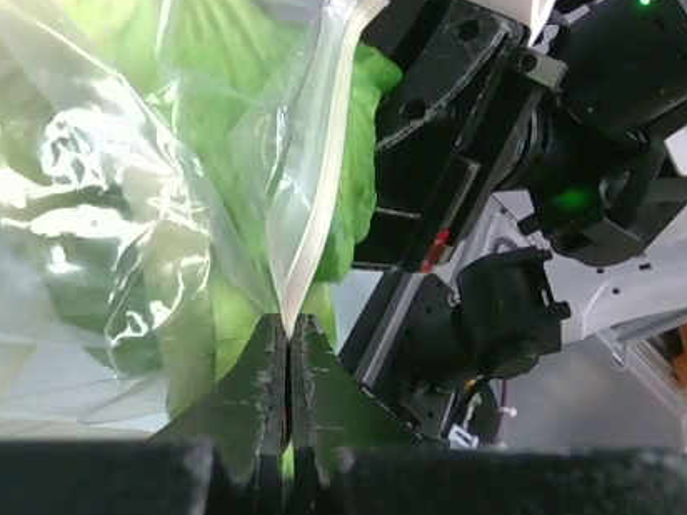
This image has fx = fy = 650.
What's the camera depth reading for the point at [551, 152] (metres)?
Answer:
0.306 m
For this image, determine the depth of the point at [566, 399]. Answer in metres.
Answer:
0.717 m
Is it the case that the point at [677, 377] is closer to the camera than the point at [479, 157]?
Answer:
no
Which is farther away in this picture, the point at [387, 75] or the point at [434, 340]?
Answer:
the point at [434, 340]
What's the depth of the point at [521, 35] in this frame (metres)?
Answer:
0.227 m
